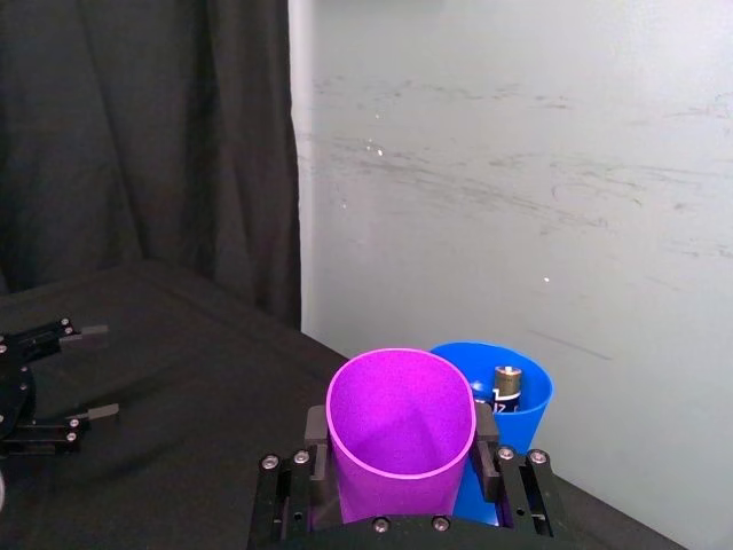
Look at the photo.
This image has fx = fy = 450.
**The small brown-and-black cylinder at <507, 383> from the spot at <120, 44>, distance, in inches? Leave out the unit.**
29

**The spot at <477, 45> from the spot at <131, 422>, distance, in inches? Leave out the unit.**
25

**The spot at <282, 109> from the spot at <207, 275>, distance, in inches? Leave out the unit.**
14

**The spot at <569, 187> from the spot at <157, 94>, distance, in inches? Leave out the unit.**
26

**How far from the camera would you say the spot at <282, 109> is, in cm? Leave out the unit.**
84

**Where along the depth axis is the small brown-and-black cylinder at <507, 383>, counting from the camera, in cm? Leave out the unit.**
23

